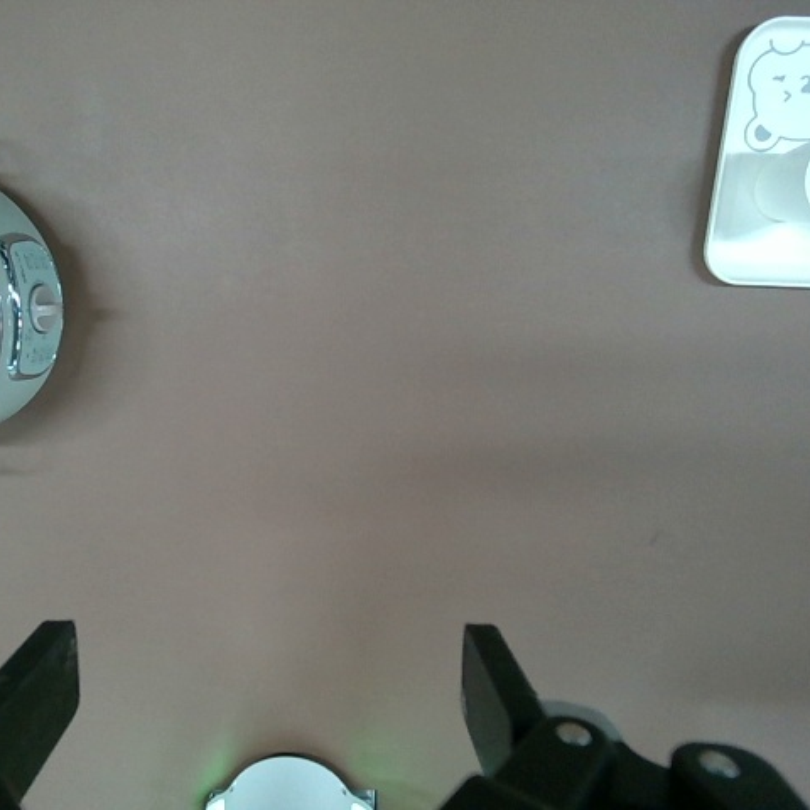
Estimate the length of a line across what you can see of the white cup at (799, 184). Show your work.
Real span: about 6.1 cm
Edge pixels: (799, 147), (799, 221)
Span in the image = 221 - 147 = 74 px
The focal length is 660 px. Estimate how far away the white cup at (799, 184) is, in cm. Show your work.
Distance from the camera = focal length * real span / span in the image = 660 * 6.1 / 74 = 54.4 cm
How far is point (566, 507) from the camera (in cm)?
65.1
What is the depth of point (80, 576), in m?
0.690
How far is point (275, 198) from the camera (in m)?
0.603
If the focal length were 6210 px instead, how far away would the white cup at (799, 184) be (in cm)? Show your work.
Distance from the camera = focal length * real span / span in the image = 6210 * 6.1 / 74 = 511.9 cm
